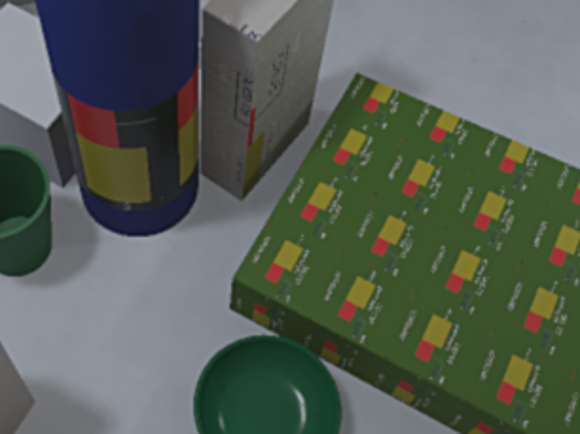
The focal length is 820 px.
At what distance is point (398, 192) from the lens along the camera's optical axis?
55.9cm

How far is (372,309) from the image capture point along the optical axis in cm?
51.7

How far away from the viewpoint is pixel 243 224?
59.5 cm

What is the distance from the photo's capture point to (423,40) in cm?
69.4

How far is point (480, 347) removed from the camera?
51.3 centimetres

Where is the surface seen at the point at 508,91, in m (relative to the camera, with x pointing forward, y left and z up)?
(0.676, -0.174, 0.101)

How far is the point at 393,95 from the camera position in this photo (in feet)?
1.961

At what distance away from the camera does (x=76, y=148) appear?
1.651 ft

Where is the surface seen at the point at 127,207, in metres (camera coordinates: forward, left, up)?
(0.542, 0.109, 0.006)

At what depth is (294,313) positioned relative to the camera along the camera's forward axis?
0.514 meters

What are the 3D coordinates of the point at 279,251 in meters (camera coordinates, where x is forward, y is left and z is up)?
(0.529, 0.007, -0.022)

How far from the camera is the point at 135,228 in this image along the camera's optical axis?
0.569 m
